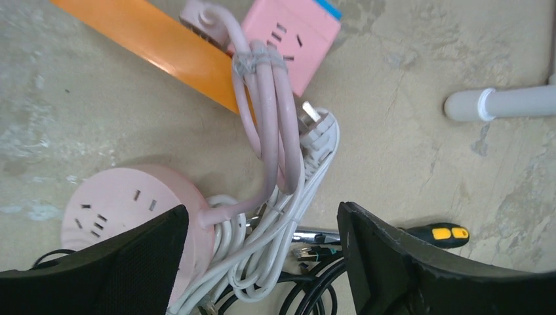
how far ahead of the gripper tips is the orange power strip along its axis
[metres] 0.085 metres
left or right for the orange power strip left
